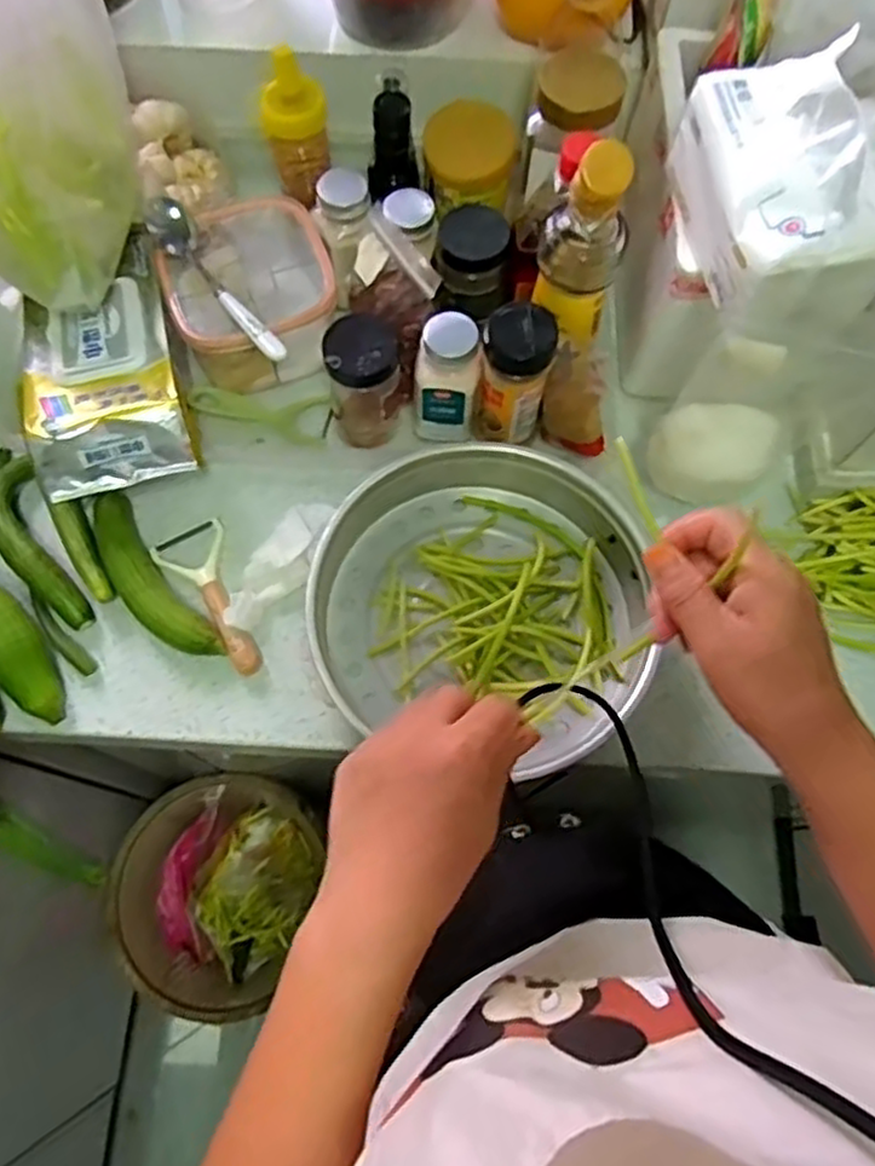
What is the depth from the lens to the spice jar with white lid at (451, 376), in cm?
64.5
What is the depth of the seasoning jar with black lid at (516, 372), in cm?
62.9
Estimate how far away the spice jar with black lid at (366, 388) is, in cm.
64.9
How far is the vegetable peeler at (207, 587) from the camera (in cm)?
63.3
